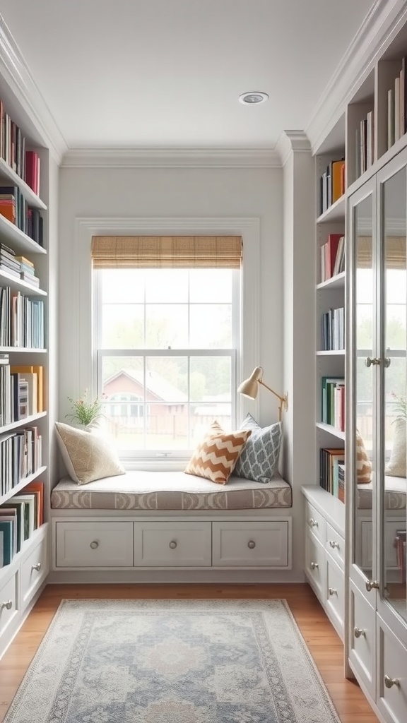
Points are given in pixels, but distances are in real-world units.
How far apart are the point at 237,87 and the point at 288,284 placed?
1.32 meters

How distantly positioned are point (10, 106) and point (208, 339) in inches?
77.4

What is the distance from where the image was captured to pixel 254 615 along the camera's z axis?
318 centimetres

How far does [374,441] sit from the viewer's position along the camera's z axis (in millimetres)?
2252

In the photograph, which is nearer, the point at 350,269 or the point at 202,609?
the point at 350,269

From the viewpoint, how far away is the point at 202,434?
4156mm

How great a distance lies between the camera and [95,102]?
316cm

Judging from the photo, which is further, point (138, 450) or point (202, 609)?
point (138, 450)

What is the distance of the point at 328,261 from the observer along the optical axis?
3457mm

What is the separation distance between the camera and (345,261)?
293 cm

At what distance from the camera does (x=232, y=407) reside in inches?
164

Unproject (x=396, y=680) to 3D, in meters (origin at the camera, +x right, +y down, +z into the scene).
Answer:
(0.67, 1.11, 1.99)

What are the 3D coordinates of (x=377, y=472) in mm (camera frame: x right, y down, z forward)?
(670, 428, 2201)

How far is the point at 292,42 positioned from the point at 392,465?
1.89m

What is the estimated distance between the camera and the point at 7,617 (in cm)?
278

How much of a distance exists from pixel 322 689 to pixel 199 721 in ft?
1.91

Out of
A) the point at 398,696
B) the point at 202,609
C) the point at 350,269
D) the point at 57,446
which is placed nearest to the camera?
the point at 398,696

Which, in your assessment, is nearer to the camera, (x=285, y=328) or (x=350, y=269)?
(x=350, y=269)

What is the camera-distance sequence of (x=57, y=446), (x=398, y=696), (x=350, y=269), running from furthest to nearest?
(x=57, y=446) → (x=350, y=269) → (x=398, y=696)

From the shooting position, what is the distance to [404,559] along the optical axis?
1936mm

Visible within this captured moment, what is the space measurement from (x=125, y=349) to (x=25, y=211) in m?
1.25

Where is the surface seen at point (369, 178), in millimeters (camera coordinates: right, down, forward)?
(674, -742, 2314)

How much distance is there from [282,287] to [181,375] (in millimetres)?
967
